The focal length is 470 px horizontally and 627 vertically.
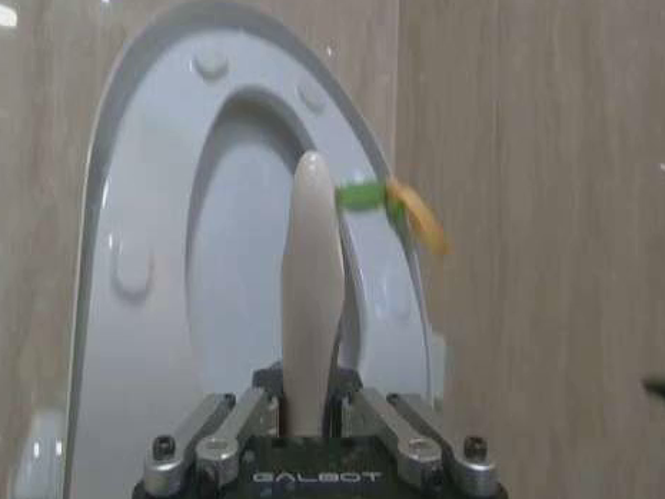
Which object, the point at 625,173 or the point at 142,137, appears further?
the point at 625,173

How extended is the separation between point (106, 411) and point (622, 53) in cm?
79.5

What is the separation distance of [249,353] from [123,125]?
0.729ft

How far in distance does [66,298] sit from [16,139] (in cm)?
18.9

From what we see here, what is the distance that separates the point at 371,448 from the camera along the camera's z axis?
0.14 m

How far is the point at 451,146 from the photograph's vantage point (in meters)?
0.97

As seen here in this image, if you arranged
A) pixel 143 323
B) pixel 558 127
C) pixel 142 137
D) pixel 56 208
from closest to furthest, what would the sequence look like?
pixel 143 323 < pixel 142 137 < pixel 56 208 < pixel 558 127

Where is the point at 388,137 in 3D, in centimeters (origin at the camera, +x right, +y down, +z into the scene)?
(12.5, -19.3, 108.7)

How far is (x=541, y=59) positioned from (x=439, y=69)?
0.23 metres

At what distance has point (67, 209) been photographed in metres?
0.67

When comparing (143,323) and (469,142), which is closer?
(143,323)

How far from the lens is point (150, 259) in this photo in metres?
0.40

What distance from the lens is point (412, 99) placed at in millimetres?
1082

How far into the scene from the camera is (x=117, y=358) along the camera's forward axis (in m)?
0.37

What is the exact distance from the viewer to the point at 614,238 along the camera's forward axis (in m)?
0.72

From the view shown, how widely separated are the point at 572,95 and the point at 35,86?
33.45 inches

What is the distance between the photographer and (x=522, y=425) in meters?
0.80

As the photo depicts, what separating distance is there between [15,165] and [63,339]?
0.672 ft

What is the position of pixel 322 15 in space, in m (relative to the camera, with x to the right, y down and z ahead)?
(-0.024, -0.380, 1.004)

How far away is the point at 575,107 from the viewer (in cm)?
79.3

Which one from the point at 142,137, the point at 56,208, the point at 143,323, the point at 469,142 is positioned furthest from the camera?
the point at 469,142

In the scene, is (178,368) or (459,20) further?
(459,20)

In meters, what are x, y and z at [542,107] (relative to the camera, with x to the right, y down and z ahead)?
(0.360, -0.183, 0.836)
